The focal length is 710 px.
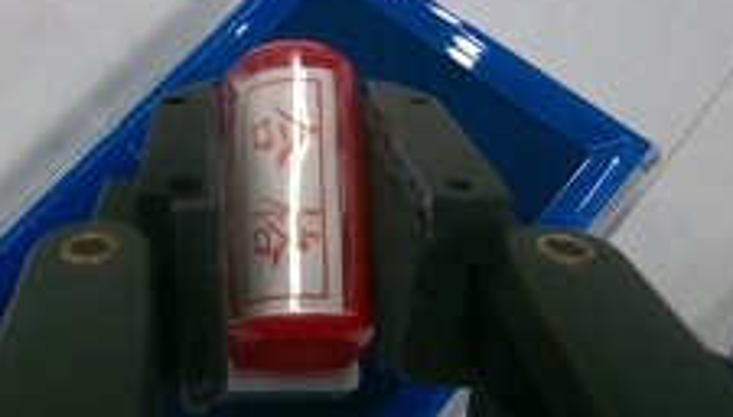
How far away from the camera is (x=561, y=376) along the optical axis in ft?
0.23

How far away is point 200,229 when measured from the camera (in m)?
0.08

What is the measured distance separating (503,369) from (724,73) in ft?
0.39

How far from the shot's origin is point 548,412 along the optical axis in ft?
0.25

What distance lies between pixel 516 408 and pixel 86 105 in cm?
12.1

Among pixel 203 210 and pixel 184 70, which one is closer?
pixel 203 210

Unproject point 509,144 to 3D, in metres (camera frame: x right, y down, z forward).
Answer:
(0.027, -0.013, 0.146)

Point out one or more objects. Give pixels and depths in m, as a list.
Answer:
- red stamp (294, 213): 0.099 m
- ink-pad case (532, 138): 0.147 m

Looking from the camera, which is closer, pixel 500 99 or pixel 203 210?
pixel 203 210

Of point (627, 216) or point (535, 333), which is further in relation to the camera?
point (627, 216)

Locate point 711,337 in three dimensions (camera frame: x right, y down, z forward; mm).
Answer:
(66, 25, 152)

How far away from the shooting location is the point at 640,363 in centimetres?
6.8

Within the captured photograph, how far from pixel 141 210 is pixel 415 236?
33 mm

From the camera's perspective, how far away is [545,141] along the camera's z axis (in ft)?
0.48

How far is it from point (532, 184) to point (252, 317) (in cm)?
7.0

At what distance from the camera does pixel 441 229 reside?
0.279 feet

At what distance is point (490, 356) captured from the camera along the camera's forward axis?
0.09m

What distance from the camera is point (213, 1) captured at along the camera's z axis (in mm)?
171
